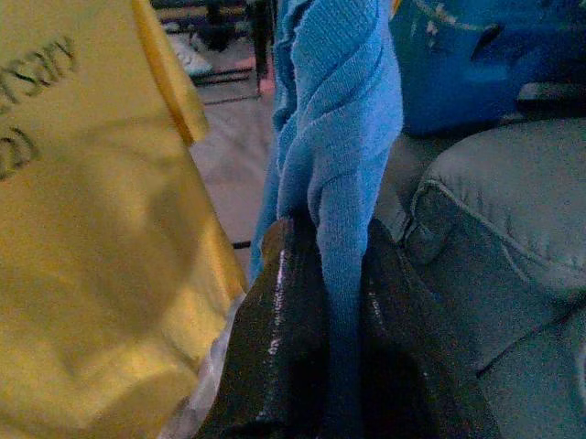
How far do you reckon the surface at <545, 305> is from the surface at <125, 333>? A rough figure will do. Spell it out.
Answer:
Three hundred ninety-eight millimetres
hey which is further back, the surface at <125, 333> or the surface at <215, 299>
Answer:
The surface at <215, 299>
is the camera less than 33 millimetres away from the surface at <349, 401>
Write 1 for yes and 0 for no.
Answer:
0
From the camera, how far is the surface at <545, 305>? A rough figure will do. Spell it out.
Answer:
Three hundred thirty-five millimetres
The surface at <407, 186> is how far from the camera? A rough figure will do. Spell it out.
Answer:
Four hundred eighty-nine millimetres
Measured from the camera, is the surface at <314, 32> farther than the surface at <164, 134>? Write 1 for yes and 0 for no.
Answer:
0
